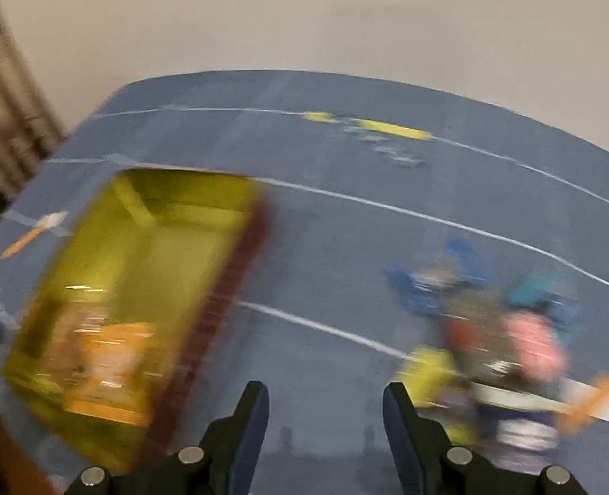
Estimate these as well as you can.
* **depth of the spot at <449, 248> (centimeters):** 26.3
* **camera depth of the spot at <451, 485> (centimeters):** 5.8
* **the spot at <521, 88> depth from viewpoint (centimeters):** 35.3
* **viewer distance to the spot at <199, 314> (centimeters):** 22.3
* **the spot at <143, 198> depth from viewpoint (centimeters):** 34.4
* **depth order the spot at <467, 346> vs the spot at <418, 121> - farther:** spot at <418, 121>
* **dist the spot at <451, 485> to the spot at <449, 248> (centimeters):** 22.9
